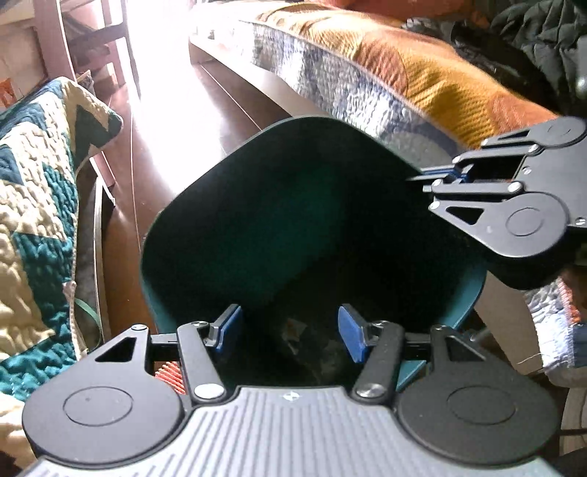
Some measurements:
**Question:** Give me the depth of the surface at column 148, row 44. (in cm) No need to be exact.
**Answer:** 114 cm.

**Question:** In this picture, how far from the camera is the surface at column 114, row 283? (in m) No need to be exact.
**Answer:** 0.49 m.

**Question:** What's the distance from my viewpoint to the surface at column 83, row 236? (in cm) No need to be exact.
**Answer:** 41 cm.

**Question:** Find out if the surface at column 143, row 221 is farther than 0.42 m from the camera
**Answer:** Yes.

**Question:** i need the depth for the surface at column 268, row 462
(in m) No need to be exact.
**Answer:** 0.04 m.

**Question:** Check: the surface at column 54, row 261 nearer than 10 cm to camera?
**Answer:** No.

